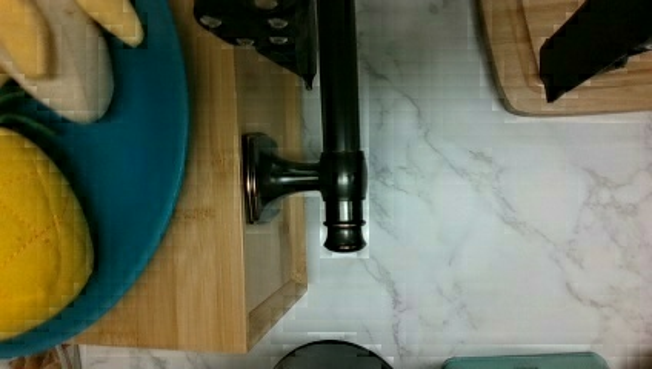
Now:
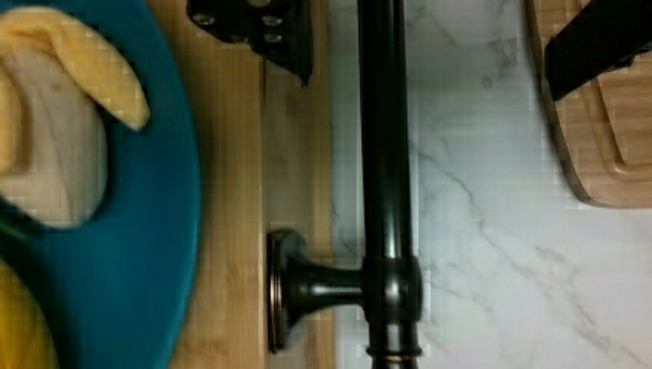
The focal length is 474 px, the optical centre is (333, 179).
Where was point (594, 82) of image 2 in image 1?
[519, 8]
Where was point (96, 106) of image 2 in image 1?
[100, 29]
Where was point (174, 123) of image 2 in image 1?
[164, 41]
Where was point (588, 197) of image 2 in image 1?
[514, 109]
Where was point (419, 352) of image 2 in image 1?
[364, 223]
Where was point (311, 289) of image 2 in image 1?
[279, 179]
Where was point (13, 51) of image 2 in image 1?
out of view
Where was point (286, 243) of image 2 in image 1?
[259, 142]
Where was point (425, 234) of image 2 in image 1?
[380, 143]
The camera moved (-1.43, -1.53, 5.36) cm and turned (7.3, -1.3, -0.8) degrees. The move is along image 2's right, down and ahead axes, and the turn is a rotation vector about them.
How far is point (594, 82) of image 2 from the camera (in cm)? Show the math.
Same point in image 1: (519, 8)
Lens distortion: small
Without the rotation = (519, 8) rotated by (-7.3, 1.3, 0.8) degrees = (526, 75)
Parallax in x = 526 - 594 = -68 px
Pixels from centre = 526 - 333 = 193 px
Depth = (focal length · move right - pixels from centre · move ahead) / parallax = (474 · (-1.43) - 193 · 5.36) / (-68) = (-677.82 - 1034.48) / (-68) = -1712.3 / (-68) = 25.2 cm
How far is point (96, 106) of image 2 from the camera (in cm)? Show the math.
Same point in image 1: (100, 29)
Lens distortion: small
Without the rotation = (100, 29) rotated by (-7.3, 1.3, 0.8) degrees = (122, 91)
Parallax in x = 122 - 96 = 26 px
Pixels from centre = 122 - 333 = -211 px
Depth = (focal length · move right - pixels from centre · move ahead) / parallax = (474 · (-1.43) - (-211) · 5.36) / 26 = (-677.82 - (-1130.96)) / 26 = 453.14 / 26 = 17.4 cm
